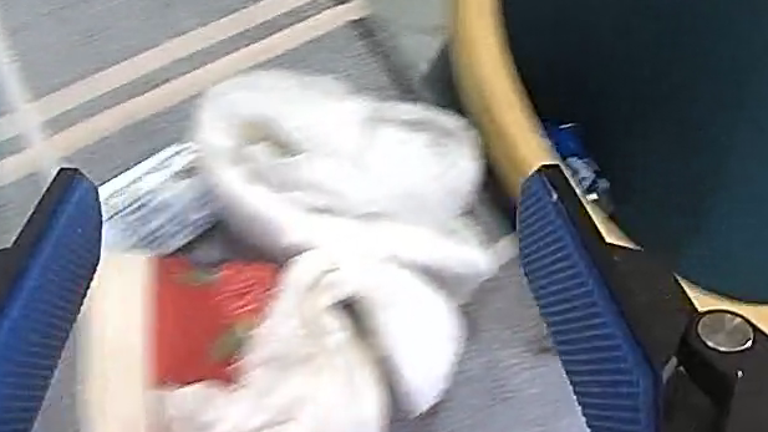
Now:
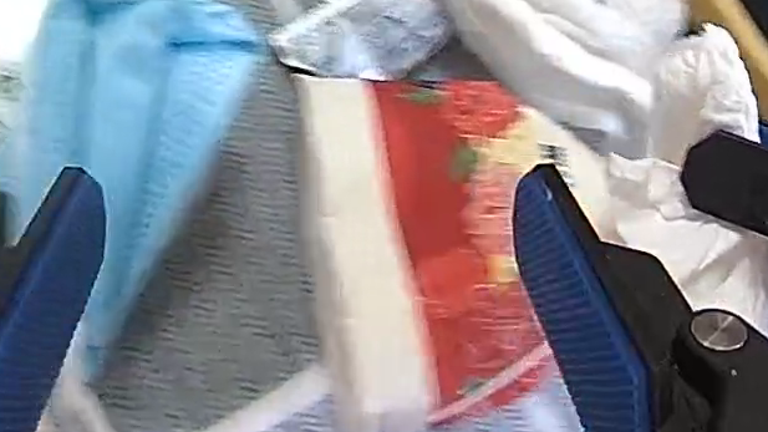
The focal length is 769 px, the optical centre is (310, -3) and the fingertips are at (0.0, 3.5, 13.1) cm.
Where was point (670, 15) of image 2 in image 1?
[449, 180]
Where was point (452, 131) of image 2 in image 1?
[216, 311]
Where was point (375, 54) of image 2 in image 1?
[135, 239]
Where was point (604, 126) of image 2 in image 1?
[364, 303]
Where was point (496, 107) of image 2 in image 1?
[255, 289]
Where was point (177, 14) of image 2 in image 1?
out of view
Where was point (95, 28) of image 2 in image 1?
out of view
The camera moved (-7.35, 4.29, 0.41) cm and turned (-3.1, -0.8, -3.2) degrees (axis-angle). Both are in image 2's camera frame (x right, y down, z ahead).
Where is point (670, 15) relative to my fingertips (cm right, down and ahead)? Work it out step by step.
Same point in image 1: (449, 180)
Lens distortion: too large to triangulate
Depth ≈ 23.3 cm
Right of the camera ≈ 11.8 cm
Down from the camera ≈ 0.6 cm
Offset = (right, down, depth) - fingertips = (11.8, 0.6, 23.3) - (0.0, 3.5, 13.1) = (11.8, -2.9, 10.2) cm
Would the fingertips close on that exact spot? no
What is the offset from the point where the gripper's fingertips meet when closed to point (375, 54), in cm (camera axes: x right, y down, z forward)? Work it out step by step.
Same point in image 1: (135, 239)
Lens distortion: large, but it mostly cancels out here
With the camera's turn undone = (135, 239) rotated by (3.1, 0.8, 3.2) degrees = (137, 184)
Disparity in x = 137 - 375 = -238 px
Pixels from centre = 137 - 310 = -173 px
Depth = (focal length * move right - pixels from centre * move ahead) / disparity = (769 * (-7.35) - (-173) * 0.41) / (-238) = (-5652.15 - (-70.93)) / (-238) = -5581.22 / (-238) = 23.5 cm
Right of the camera = (x - centre x) * depth / focal length = (375 - 310) * 23.5 / 769 = 2.0 cm
Down from the camera = (y - centre y) * depth / focal length = (54 - (-3)) * 23.5 / 769 = 1.7 cm
Offset = (right, down, depth) - fingertips = (2.0, 1.7, 23.5) - (0.0, 3.5, 13.1) = (2.0, -1.8, 10.4) cm
Would the fingertips close on that exact spot? no
